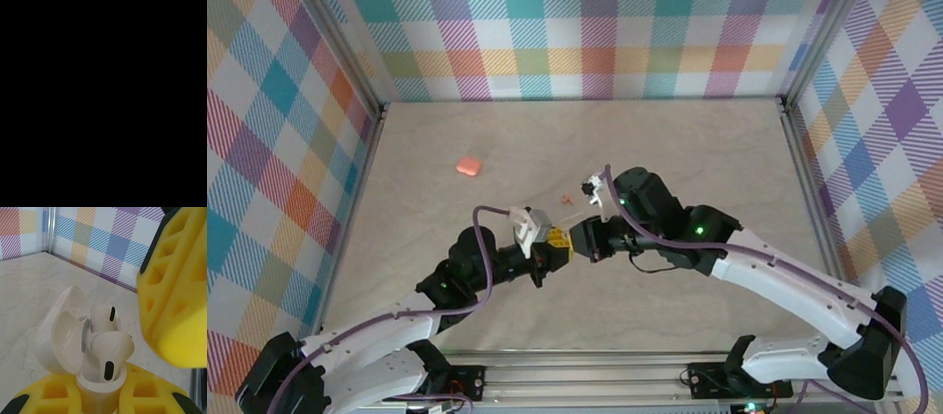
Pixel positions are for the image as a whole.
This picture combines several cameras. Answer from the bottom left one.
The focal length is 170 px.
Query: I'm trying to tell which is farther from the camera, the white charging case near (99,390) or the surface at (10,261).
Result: the surface at (10,261)
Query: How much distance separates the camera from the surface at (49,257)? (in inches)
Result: 29.5 inches
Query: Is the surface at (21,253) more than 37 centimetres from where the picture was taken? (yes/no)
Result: yes
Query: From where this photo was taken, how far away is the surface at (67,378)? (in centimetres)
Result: 6.8 centimetres
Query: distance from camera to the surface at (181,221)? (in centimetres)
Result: 7.1 centimetres
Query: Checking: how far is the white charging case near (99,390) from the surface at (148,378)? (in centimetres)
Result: 2.1 centimetres
